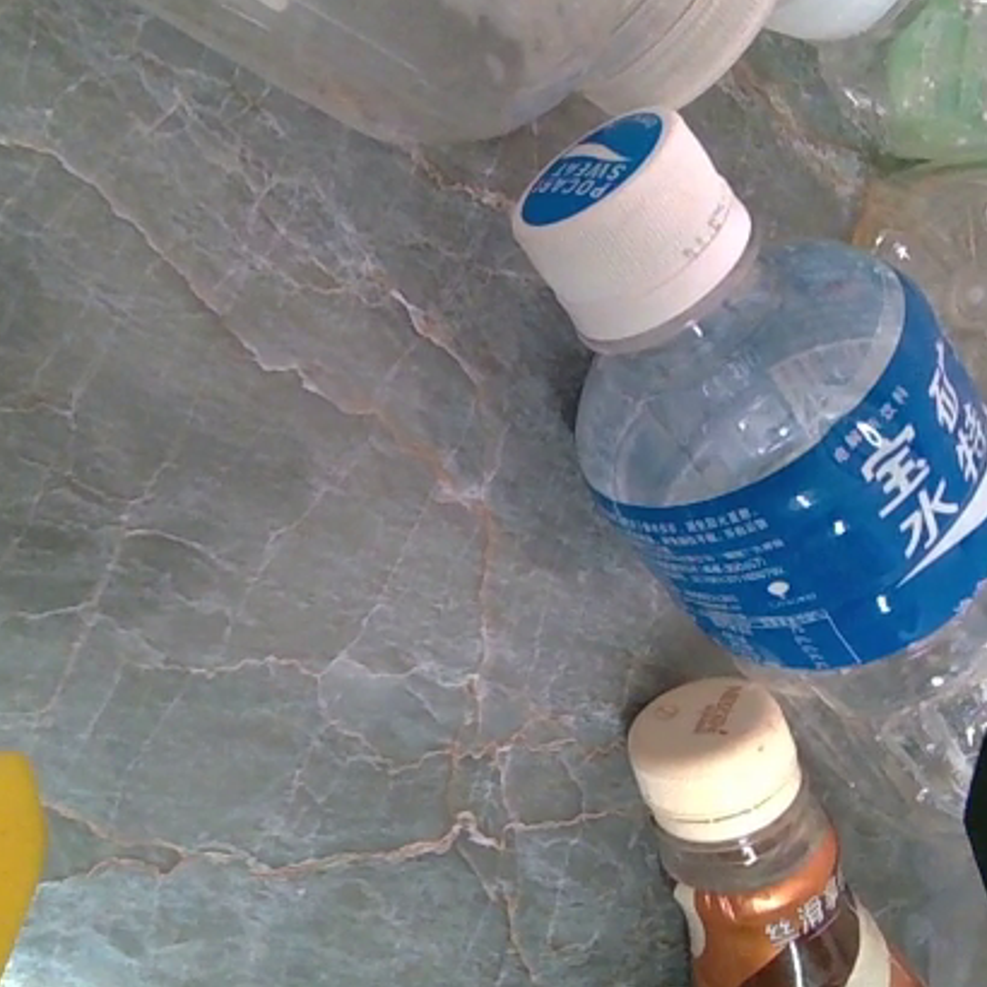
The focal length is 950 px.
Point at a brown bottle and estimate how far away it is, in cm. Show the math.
Pixel: (781, 930)
Opposite edges: (682, 905), (832, 828)
Apparent size = √((832 − 682)² + (905 − 828)²) = 169 px
True size ≈ 3.4 cm
Distance = focal length × true size / apparent size = 950 × 3.4 / 169 = 19.1 cm
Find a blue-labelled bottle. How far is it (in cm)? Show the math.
Pixel: (793, 446)
Opposite edges: (644, 555), (967, 373)
Apparent size = √((967 − 644)² + (555 − 373)²) = 371 px
True size ≈ 5.6 cm
Distance = focal length × true size / apparent size = 950 × 5.6 / 371 = 14.3 cm
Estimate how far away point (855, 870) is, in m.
0.250
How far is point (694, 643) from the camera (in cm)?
20.9
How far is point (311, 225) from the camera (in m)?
0.153
